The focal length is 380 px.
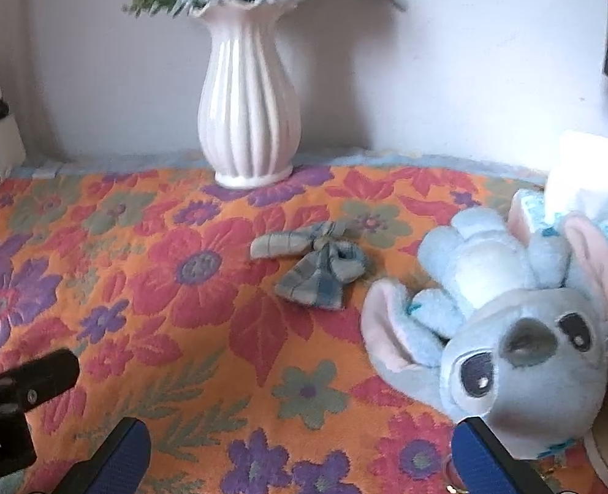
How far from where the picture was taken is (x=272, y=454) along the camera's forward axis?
133 millimetres

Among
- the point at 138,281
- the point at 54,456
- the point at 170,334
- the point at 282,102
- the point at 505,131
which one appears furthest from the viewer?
the point at 505,131

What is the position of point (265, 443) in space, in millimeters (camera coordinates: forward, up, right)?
(138, -79, -16)

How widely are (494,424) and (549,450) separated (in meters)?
0.03

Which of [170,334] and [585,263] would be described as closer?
[585,263]

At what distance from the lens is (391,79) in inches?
15.16

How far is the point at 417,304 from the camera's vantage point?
17.0 centimetres

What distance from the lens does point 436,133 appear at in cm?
41.2

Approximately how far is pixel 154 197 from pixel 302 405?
25.2 centimetres

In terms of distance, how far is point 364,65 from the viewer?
38.0 cm

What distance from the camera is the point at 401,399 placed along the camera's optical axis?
0.503ft

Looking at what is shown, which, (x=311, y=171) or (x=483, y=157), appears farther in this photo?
(x=483, y=157)

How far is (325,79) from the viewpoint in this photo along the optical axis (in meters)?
0.39

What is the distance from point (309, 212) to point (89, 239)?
0.18 meters

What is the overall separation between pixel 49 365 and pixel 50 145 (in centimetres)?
46.8

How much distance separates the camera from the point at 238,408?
15.2 cm

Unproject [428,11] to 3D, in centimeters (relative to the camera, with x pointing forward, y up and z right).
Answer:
(33.5, 26.0, 13.1)

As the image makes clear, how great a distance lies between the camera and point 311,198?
0.31 m

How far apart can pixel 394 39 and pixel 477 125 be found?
0.14m

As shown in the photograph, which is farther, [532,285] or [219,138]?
[219,138]

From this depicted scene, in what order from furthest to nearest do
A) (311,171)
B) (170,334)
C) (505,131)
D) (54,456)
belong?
(505,131) > (311,171) > (170,334) > (54,456)

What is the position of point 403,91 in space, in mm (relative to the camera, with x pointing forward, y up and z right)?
(390, 179, 110)

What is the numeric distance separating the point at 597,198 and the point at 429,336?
0.410ft
